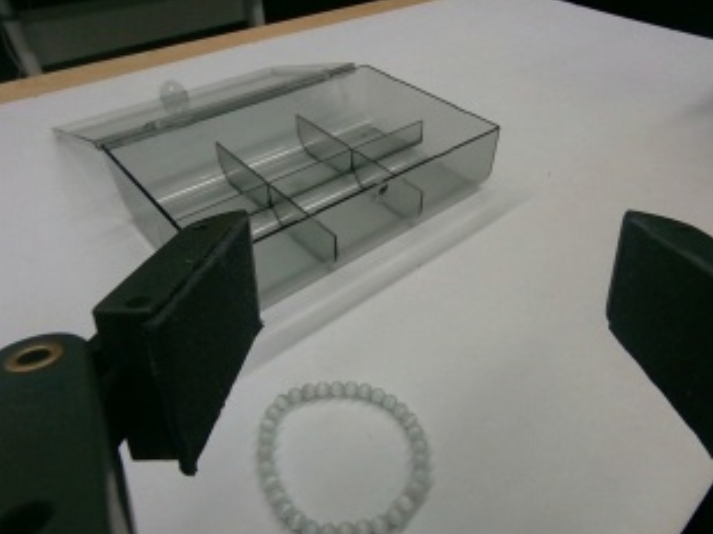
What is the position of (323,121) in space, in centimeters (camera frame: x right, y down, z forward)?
(-2.2, -10.3, 36.0)

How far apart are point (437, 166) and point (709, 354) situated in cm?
20.3

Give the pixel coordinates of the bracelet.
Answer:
(344, 477)

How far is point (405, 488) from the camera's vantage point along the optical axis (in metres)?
0.179

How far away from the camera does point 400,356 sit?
0.223 metres

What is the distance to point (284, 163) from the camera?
340mm

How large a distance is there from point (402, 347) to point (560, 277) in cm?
9.7

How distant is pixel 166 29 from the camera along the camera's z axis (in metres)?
1.787

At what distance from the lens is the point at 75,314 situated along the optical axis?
247mm

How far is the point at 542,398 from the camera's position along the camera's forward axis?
20.4 centimetres

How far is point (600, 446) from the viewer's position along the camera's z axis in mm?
187

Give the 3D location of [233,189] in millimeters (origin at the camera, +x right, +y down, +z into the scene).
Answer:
(-75, -48, 319)

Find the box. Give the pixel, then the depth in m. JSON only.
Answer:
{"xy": [307, 179], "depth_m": 0.296}

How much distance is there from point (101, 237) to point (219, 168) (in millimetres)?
80

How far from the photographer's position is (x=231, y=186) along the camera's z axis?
32.0cm

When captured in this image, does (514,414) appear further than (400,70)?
No

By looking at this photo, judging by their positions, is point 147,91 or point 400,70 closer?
point 147,91

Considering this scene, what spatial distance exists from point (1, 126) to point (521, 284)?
387 millimetres

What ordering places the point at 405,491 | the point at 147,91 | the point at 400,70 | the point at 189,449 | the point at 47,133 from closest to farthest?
the point at 189,449 → the point at 405,491 → the point at 47,133 → the point at 147,91 → the point at 400,70
